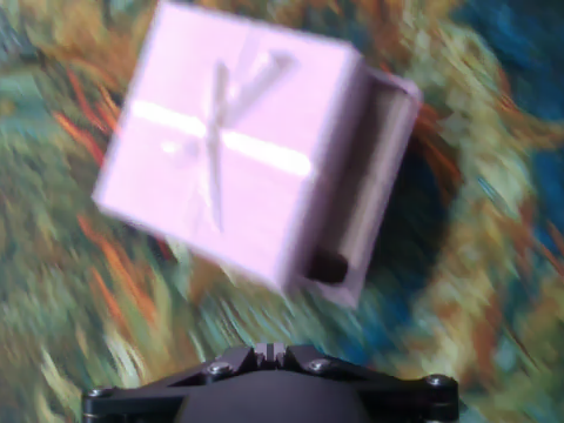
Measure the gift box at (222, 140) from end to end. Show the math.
Physical size ≈ 18.9 cm
Opposite edges: (123, 112), (383, 187)
Size in the image = √((383 − 123)² + (187 − 112)²) = 271 px
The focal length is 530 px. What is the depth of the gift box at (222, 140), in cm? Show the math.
Depth = focal length × physical size / size in the image = 530 × 18.9 / 271 = 37.0 cm
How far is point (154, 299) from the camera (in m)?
0.440
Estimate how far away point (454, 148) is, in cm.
41.7
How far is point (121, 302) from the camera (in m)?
0.443
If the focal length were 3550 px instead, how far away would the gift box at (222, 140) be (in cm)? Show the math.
Depth = focal length × physical size / size in the image = 3550 × 18.9 / 271 = 247.6 cm
